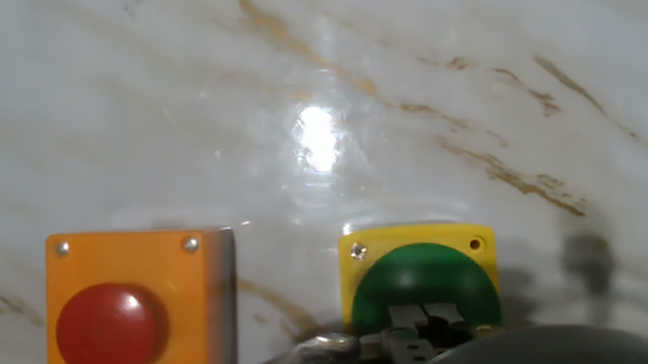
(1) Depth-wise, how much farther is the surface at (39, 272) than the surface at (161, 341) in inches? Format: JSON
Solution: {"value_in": 3.0}
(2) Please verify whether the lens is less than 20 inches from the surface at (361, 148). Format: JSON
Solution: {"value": true}
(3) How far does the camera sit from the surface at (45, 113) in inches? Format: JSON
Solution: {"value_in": 12.4}
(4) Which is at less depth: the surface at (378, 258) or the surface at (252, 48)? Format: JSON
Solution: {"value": "surface at (378, 258)"}
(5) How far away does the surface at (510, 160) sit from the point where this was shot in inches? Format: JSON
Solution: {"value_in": 12.1}
